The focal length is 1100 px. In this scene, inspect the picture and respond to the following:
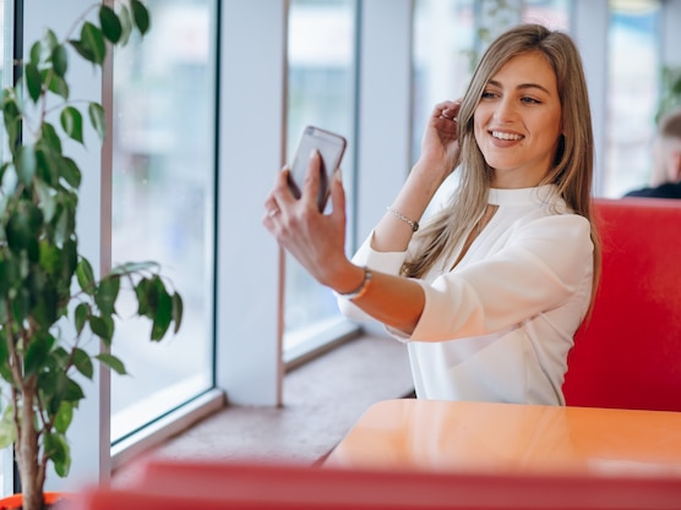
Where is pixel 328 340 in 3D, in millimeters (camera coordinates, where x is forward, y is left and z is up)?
(5688, 60, -443)

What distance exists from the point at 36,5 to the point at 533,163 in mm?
1400

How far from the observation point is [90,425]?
9.88 ft

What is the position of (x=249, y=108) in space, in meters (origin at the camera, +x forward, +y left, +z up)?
(4.34, 0.36, 0.58)

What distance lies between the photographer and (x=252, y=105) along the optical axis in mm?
4337

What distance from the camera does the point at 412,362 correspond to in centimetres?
229

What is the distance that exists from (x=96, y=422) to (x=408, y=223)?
119 centimetres

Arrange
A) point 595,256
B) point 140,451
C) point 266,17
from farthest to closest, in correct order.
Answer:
point 266,17 → point 140,451 → point 595,256

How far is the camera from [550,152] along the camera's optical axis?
2.23m

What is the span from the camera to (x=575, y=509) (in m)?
0.71

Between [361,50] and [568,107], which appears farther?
[361,50]

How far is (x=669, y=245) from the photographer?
9.13ft

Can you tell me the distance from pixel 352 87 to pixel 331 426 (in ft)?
8.53

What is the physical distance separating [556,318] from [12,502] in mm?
1064

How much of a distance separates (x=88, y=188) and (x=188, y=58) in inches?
59.4

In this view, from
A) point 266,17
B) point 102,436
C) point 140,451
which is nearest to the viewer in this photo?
point 102,436

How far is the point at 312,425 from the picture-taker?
4.09m

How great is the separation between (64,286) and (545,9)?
7.72 meters

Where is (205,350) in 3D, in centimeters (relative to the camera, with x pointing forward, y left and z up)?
(452, 56, -39)

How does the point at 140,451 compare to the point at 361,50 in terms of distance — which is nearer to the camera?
the point at 140,451

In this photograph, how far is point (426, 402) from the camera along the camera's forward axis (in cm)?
188

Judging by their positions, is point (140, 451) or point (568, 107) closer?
point (568, 107)

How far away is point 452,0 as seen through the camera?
23.9ft
